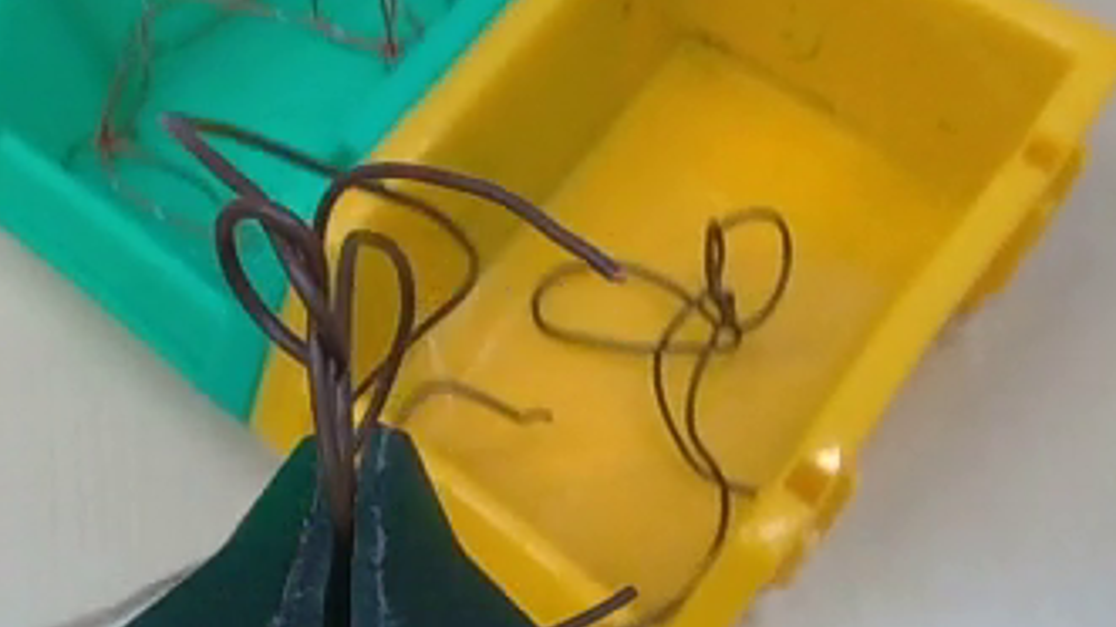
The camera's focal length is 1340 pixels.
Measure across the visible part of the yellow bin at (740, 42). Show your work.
True size ≈ 11.9 cm
Edges: (453, 65), (898, 386)
Size in the image = sqrt((898 - 453)^2 + (386 - 65)^2) = 549 px
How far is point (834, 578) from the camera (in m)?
0.32
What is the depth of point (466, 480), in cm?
30.8
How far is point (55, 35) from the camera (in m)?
0.35
